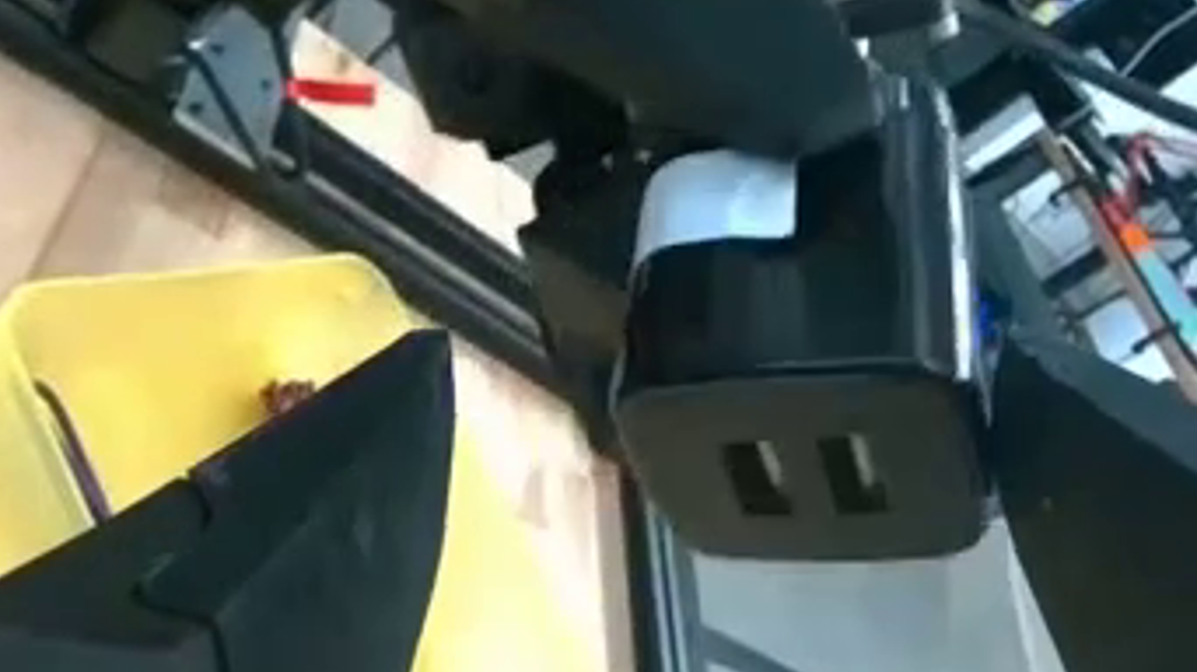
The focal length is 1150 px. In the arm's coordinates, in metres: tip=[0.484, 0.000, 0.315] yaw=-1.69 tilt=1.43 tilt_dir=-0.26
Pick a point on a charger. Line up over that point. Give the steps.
Charger: pixel (803, 414)
Where the gripper would land: (747, 390)
Offset right in the image ~ -0.002 m
Offset up in the image ~ -0.010 m
Image right, in the arm's axes = (cos(yaw), sin(yaw)) = (cos(-1.69), sin(-1.69)) = (-0.119, -0.993)
Image up, in the arm's axes = (-sin(yaw), cos(yaw)) = (0.993, -0.119)
Move = offset right * image right + offset up * image up = -0.002 * (-0.119, -0.993) + (-0.010) * (0.993, -0.119) = (-0.010, 0.003) m
Goal = tip + move = (0.484, 0.000) + (-0.010, 0.003) = (0.474, 0.003) m
Distance to move = sqrt((-0.010)**2 + 0.003**2) = 0.010 m
Lined up before the move (within 0.02 m)? 0.010 < 0.02, so yes
